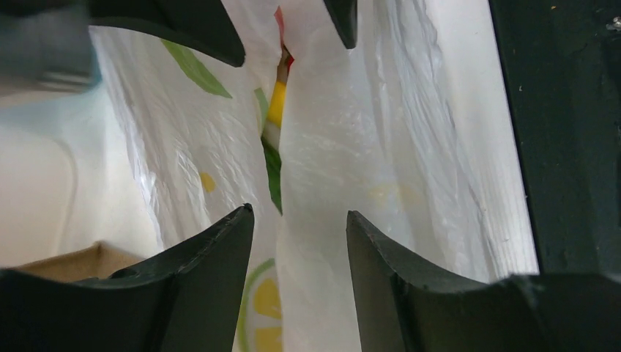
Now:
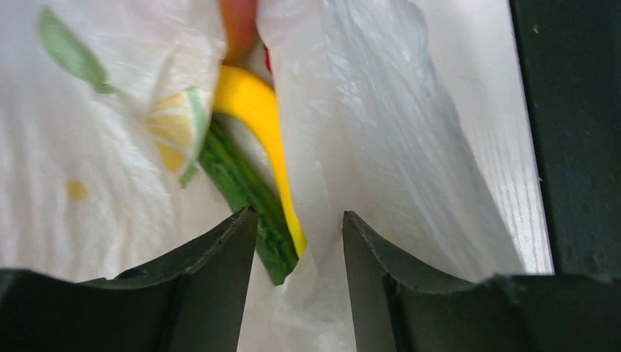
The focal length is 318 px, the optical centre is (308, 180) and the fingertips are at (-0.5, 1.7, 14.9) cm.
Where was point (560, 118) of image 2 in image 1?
[539, 152]
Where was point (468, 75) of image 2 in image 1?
[472, 117]
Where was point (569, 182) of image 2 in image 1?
[546, 199]
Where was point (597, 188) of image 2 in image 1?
[565, 203]
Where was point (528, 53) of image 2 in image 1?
[515, 104]
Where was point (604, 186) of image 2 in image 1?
[570, 203]
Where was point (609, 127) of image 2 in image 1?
[571, 160]
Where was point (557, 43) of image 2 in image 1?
[535, 99]
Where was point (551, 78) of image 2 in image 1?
[532, 124]
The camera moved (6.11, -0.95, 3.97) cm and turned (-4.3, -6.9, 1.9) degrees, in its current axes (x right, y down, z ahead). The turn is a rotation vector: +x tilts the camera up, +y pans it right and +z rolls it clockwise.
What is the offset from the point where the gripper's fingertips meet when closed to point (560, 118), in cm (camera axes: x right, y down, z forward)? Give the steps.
In image 1: (539, 152)
Lens distortion: small
Corrected for the turn = (539, 152) rotated by (4.3, 6.9, -1.9) degrees = (605, 114)
Parallax in x = 605 − 560 = 45 px
Pixels from centre = 605 − 308 = 297 px
Depth = (focal length × move right − pixels from centre × move ahead) ÷ parallax = (318 × 6.11 − 297 × 3.97) ÷ 45 = (1942.98 − 1179.09) ÷ 45 = 763.89 ÷ 45 = 17.0 cm
Right of the camera ≈ 13.7 cm
Down from the camera ≈ -3.3 cm
From the fingertips = (right, down, depth) − fingertips = (13.7, -3.3, 17.0) − (-0.5, 1.7, 14.9) = (14.2, -5.0, 2.1) cm
Is that point where the fingertips would close? no
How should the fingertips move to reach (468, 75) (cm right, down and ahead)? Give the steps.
In image 1: (472, 117)
Lens distortion: small
Corrected for the turn = (472, 117) rotated by (4.3, 6.9, -1.9) degrees = (525, 79)
Parallax in x = 525 − 468 = 57 px
Pixels from centre = 525 − 308 = 217 px
Depth = (focal length × move right − pixels from centre × move ahead) ÷ parallax = (318 × 6.11 − 217 × 3.97) ÷ 57 = (1942.98 − 861.49) ÷ 57 = 1081.49 ÷ 57 = 19.0 cm
Right of the camera = (x − centre x) × depth ÷ focal length = (468 − 308) × 19.0 ÷ 318 = 9.6 cm
Down from the camera = (y − centre y) × depth ÷ focal length = (75 − 180) × 19.0 ÷ 318 = -6.3 cm
From the fingertips = (right, down, depth) − fingertips = (9.6, -6.3, 19.0) − (-0.5, 1.7, 14.9) = (10.1, -8.0, 4.1) cm
Is that point where the fingertips would close? no
